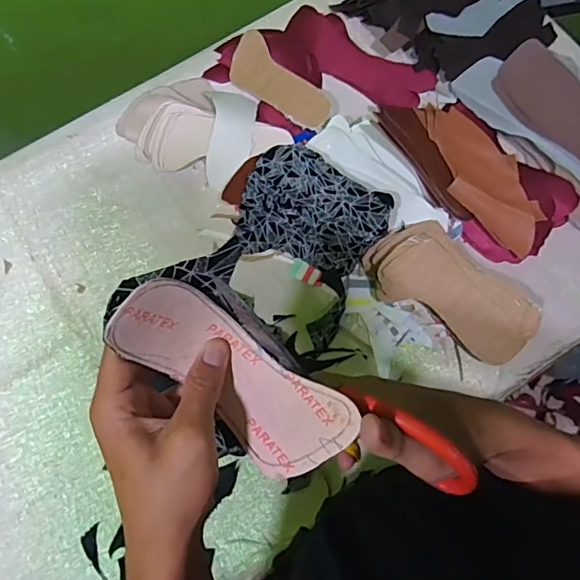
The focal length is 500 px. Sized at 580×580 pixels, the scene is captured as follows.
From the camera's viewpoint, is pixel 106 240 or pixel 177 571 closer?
pixel 177 571

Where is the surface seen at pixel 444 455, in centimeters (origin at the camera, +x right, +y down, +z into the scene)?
(8.5, 9.0, 28.5)

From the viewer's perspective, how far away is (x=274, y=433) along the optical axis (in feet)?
1.000

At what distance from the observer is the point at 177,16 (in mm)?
987

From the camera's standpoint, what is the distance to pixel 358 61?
665 millimetres

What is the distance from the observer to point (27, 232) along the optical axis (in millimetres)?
625

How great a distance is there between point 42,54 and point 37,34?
54 mm

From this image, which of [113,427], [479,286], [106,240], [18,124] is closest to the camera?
[113,427]

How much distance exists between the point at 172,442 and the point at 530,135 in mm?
571

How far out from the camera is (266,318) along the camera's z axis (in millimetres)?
609

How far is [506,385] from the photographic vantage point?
1.920 feet

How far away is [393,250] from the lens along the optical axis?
0.564 meters

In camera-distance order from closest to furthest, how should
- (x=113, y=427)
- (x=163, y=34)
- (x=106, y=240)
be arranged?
(x=113, y=427) → (x=106, y=240) → (x=163, y=34)

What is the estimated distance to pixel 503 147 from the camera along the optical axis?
643mm

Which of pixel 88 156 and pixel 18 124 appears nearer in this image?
pixel 88 156

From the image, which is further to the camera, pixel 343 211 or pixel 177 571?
pixel 343 211

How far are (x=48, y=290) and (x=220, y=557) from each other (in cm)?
36.5

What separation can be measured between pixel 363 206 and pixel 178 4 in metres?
0.700

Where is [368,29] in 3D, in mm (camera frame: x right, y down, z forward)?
(113, -376, 689)

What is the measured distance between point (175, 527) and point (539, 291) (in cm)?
50.7

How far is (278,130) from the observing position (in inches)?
24.98

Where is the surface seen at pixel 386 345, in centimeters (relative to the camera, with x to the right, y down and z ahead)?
(11.3, 6.3, 59.7)

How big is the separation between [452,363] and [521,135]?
301 millimetres
